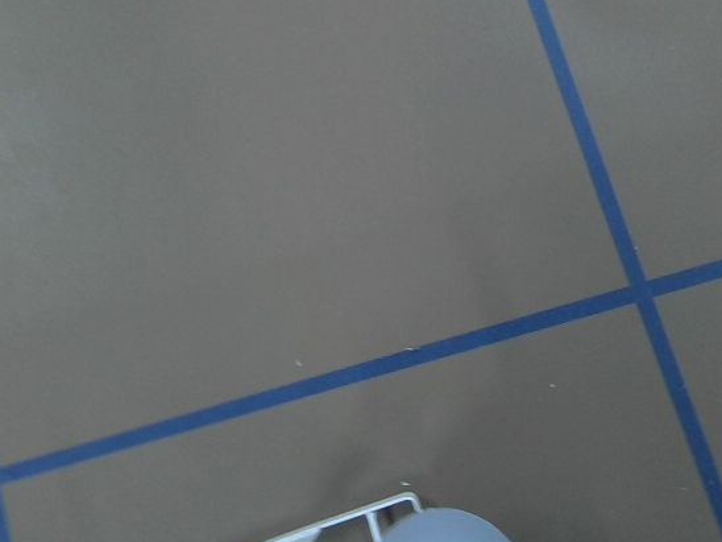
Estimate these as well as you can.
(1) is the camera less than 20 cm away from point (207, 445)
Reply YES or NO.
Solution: NO
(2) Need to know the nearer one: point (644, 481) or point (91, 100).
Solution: point (644, 481)
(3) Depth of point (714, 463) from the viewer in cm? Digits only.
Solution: 32.7
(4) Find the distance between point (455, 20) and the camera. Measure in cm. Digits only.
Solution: 38.5
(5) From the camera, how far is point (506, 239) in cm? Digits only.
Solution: 36.0
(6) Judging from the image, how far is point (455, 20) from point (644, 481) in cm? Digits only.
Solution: 29.5
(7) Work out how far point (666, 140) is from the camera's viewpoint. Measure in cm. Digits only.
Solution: 35.8
